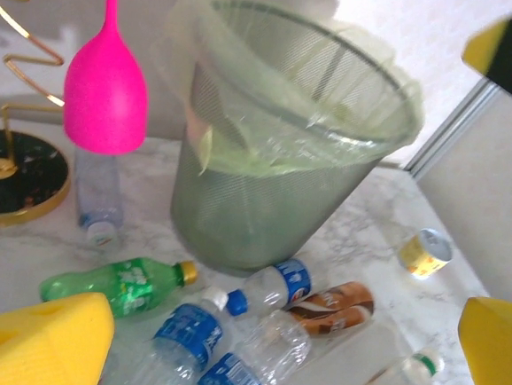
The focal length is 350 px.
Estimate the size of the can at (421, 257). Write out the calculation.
Physical size ≈ 9.3 cm
Endpoints: (407, 270), (443, 238)
Size in pixels = √((443 − 407)² + (270 − 238)²) = 48 px
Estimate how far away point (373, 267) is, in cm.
62.3
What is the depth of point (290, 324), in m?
0.393
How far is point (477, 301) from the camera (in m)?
0.087
